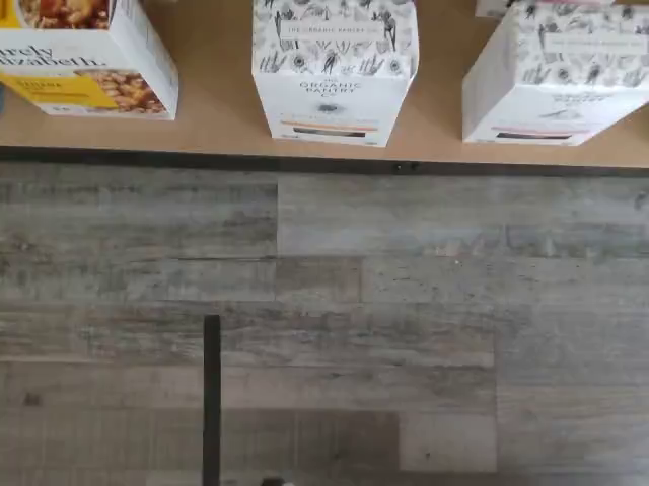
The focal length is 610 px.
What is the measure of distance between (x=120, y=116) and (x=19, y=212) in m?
0.182

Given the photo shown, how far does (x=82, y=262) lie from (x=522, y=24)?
51.7 cm

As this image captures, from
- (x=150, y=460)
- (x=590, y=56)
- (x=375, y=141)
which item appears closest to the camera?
(x=590, y=56)

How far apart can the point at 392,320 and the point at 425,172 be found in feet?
0.564

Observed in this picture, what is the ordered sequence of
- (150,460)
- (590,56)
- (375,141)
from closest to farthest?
(590,56)
(375,141)
(150,460)

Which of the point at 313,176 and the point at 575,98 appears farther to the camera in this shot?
the point at 313,176

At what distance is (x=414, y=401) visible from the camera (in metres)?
0.682

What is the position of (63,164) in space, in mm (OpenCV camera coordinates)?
(-308, -102, 704)

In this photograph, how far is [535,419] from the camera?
2.230 ft

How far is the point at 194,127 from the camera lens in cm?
63.4

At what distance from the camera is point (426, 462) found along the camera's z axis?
675 mm

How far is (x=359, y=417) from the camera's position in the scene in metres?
0.680

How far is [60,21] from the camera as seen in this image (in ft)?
1.427

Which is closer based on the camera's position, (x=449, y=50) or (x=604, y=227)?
(x=449, y=50)

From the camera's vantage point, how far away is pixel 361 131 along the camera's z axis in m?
0.583

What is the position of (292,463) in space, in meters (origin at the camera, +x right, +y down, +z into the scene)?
(-0.045, 0.230, 0.676)

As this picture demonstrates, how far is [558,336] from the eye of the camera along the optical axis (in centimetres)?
68.9

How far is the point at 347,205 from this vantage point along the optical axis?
2.309 feet

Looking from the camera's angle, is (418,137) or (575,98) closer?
(575,98)

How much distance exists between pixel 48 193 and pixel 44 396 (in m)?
0.227

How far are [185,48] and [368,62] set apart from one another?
271mm

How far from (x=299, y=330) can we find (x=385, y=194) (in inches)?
7.26

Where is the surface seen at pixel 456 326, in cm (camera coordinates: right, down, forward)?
(14.0, 8.2, 69.0)
